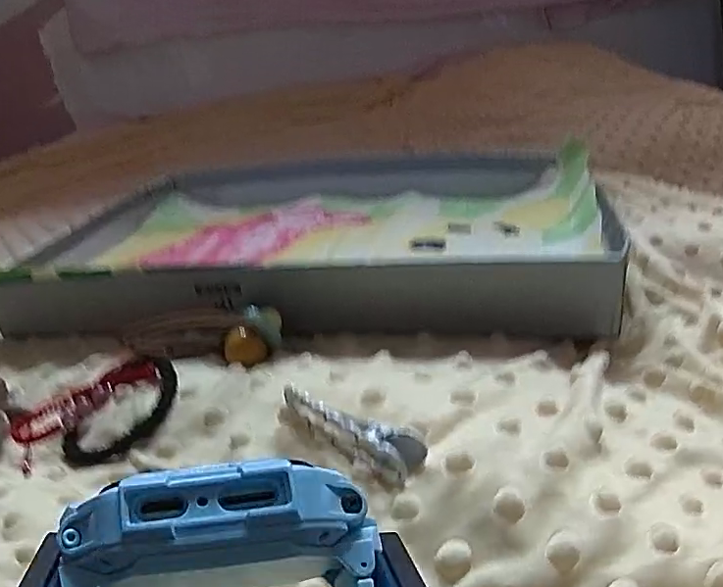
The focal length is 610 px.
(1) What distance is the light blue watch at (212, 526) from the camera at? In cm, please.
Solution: 8.3 cm.
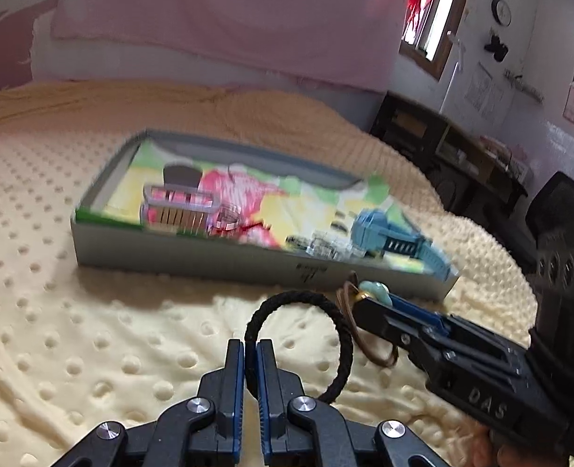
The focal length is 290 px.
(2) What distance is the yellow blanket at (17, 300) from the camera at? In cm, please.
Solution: 11.1 cm.
